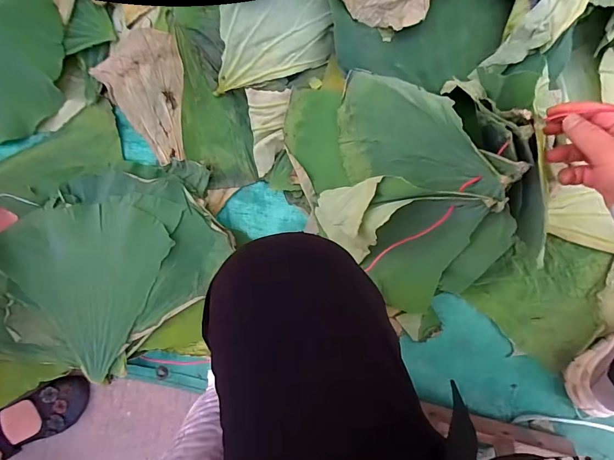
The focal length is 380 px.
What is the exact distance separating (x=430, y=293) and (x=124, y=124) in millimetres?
615

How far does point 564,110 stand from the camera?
0.357 m

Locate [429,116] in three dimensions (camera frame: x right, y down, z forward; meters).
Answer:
(0.143, -0.133, 0.447)

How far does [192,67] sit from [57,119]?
12.08 inches

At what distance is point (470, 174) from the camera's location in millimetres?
462

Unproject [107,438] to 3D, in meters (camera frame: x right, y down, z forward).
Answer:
(-0.369, 0.387, 0.710)

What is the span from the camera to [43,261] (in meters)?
0.648

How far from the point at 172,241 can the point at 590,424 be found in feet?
2.282

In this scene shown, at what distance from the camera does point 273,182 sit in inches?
25.29

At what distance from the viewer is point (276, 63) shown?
22.95 inches

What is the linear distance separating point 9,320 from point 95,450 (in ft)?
0.942

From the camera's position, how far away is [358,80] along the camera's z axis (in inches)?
21.13

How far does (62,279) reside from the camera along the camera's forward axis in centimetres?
64.1

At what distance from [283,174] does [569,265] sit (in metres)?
0.458

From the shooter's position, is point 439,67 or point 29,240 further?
point 29,240

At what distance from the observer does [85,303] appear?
638 mm

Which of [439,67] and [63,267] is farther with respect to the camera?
[63,267]

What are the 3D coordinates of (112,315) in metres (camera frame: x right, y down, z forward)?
(-0.312, 0.138, 0.616)

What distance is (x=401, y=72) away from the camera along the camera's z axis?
0.592 m

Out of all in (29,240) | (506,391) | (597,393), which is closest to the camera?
(597,393)

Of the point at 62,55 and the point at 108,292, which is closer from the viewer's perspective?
the point at 108,292

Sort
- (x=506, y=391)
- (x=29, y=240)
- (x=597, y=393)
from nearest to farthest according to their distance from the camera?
(x=597, y=393) → (x=506, y=391) → (x=29, y=240)

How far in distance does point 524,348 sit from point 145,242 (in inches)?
24.20
